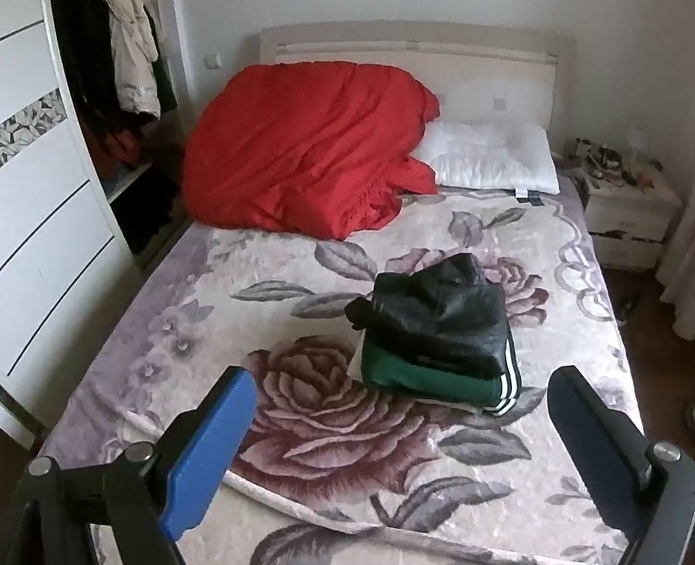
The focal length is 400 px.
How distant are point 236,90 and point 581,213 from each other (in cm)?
139.4

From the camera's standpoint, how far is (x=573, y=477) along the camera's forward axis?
0.58 metres

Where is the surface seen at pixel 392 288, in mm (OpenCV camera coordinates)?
(91, 13, 802)

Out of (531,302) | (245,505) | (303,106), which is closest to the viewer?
(245,505)

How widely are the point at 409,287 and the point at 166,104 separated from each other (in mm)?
1626

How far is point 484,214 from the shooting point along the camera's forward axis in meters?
1.25

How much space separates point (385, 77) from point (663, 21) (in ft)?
4.44

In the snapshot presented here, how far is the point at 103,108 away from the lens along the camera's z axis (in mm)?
1448

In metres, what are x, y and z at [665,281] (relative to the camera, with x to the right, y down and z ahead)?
(1.540, 0.022, 1.474)

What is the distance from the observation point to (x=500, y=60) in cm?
137.1

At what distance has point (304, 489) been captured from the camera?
2.131 feet

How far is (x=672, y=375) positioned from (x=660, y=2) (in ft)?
5.50

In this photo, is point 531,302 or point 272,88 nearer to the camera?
point 531,302

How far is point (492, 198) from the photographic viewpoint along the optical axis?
1.33m

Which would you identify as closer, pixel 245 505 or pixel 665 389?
pixel 245 505

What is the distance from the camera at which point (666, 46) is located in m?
1.11

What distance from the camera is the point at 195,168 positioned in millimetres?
1272

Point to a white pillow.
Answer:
(493, 162)
